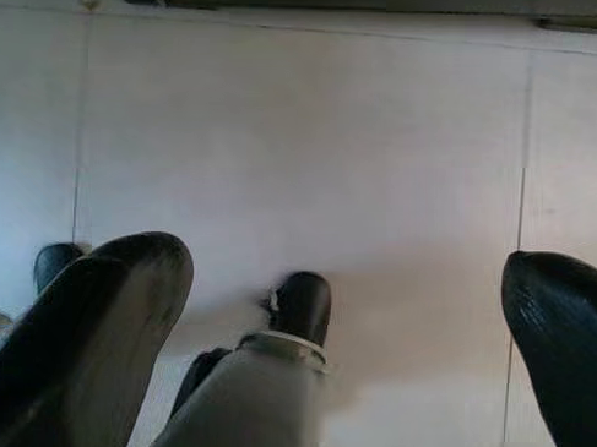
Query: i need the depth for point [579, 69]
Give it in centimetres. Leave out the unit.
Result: 61.8
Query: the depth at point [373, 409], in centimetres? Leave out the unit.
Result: 63.0
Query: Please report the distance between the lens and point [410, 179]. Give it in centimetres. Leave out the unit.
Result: 62.3
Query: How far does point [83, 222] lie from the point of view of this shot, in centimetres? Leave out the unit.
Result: 63.1
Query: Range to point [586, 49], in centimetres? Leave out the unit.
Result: 61.7
